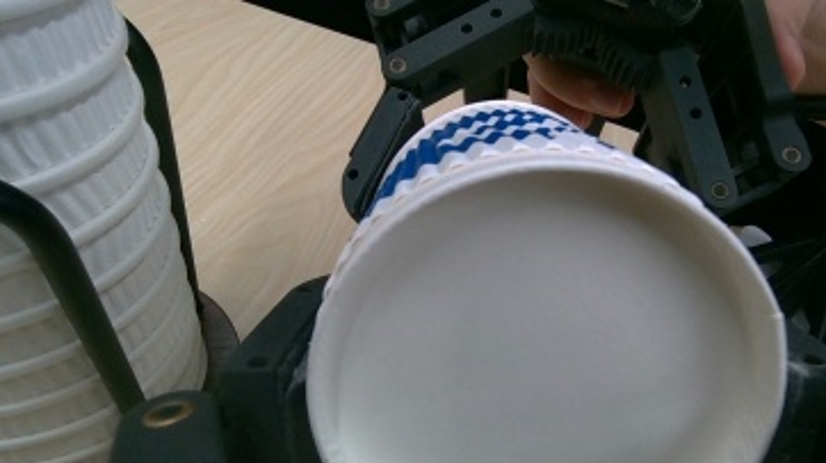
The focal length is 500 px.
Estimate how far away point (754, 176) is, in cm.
13.3
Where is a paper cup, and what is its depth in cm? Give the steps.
Pixel: (548, 352)
Edges: (318, 322), (781, 326)
Span in the image = sqrt((781 - 318)**2 + (326 - 322)**2) = 463 px
True span ~ 6.4 cm
Distance = focal length * true span / span in the image = 500 * 6.4 / 463 = 6.9 cm
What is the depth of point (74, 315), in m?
0.10
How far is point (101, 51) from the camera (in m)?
0.10
